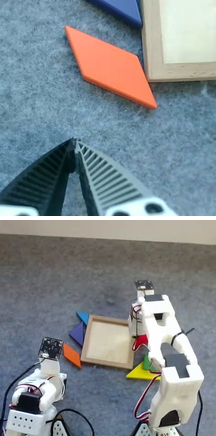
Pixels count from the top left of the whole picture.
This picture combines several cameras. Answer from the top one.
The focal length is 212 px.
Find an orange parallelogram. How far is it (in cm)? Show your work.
Location: (111, 68)
Edge pixels: (101, 87), (119, 48)
Apparent size = √((119 - 101)² + (87 - 48)²) = 43 px
True size ≈ 2.7 cm
Depth = focal length × true size / apparent size = 212 × 2.7 / 43 = 13.3 cm
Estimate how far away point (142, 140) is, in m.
0.13
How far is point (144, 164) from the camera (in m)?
0.13
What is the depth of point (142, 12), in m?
0.13
